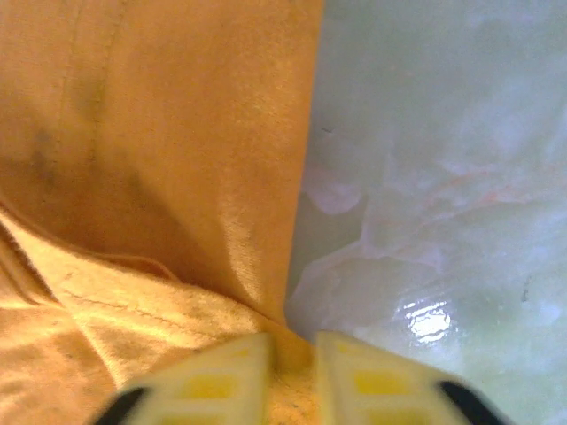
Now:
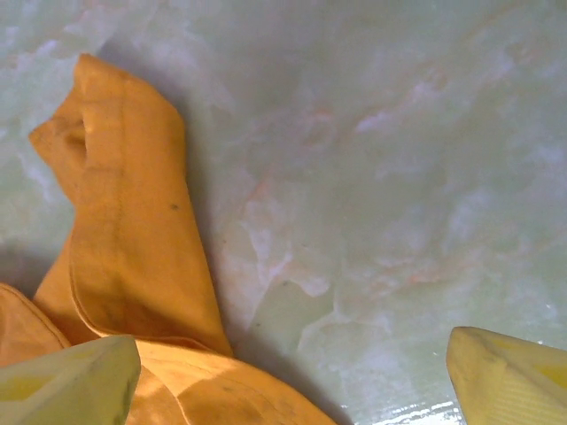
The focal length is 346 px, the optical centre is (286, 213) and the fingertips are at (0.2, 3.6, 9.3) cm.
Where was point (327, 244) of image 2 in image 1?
[366, 130]
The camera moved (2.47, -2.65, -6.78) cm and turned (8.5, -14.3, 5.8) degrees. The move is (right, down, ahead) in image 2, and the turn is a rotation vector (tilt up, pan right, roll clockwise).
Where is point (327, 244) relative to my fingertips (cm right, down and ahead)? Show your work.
Same point in image 1: (366, 130)
Lens distortion: small
Corrected for the turn = (366, 130) rotated by (-8.5, 14.3, -5.8) degrees = (454, 165)
Parallax in x = 454 - 327 = 127 px
Pixels from centre = 454 - 286 = 168 px
Depth = (focal length * move right - pixels from centre * move ahead) / parallax = (346 * 2.47 - 168 * (-6.78)) / 127 = (854.62 - (-1139.04)) / 127 = 1993.66 / 127 = 15.7 cm
Right of the camera = (x - centre x) * depth / focal length = (327 - 286) * 15.7 / 346 = 1.9 cm
Down from the camera = (y - centre y) * depth / focal length = (244 - 213) * 15.7 / 346 = 1.4 cm
Offset = (right, down, depth) - fingertips = (1.9, 1.4, 15.7) - (0.2, 3.6, 9.3) = (1.7, -2.2, 6.4) cm
Would closing now pinch that exact spot? no
